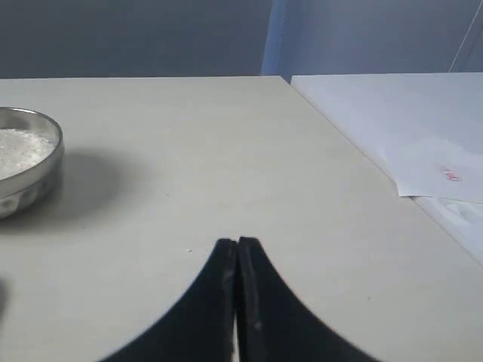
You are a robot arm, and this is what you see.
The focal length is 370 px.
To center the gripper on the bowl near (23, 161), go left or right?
Left
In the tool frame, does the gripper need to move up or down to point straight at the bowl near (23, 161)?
Down
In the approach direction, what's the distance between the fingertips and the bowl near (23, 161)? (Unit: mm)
244 mm
